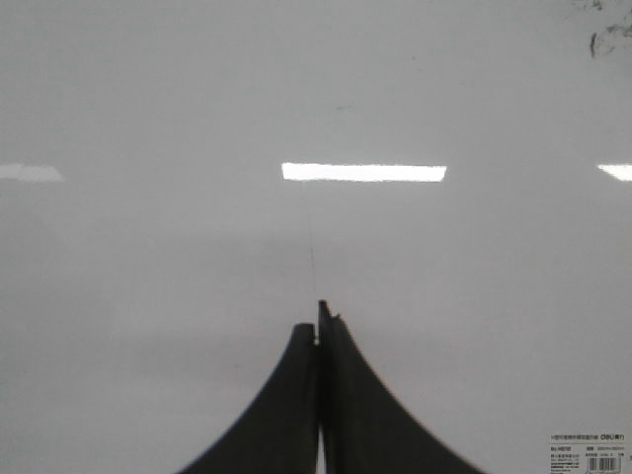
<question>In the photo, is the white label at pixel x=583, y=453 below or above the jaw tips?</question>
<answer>below</answer>
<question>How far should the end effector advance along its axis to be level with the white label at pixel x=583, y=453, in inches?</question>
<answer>about 5.8 in</answer>
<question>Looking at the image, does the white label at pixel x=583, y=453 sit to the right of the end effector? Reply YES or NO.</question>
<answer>YES</answer>
